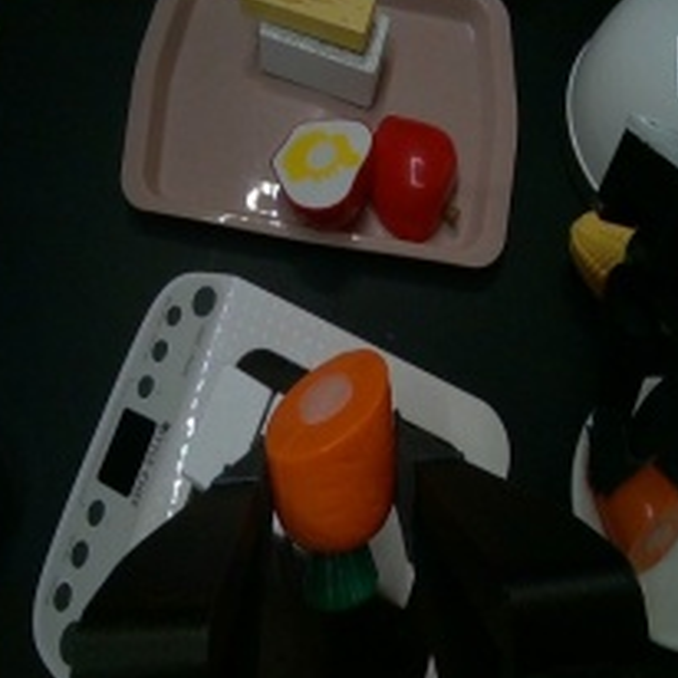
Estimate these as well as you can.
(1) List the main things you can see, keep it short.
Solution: Toy carrot pieces, toy food on a pink tray, white device with buttons, toy corn, gripper fingers
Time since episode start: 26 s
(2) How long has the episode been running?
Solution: The episode has been running for 26 s.
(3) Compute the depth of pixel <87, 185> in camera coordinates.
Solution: That's 0.300 m.
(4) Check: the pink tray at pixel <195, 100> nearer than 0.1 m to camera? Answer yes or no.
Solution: no
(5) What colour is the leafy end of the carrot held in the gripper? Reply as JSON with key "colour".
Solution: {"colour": "green"}
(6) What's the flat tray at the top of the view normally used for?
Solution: Holding or carrying food
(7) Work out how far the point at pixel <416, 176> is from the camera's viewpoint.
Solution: It's roughly 0.275 m from the lens.
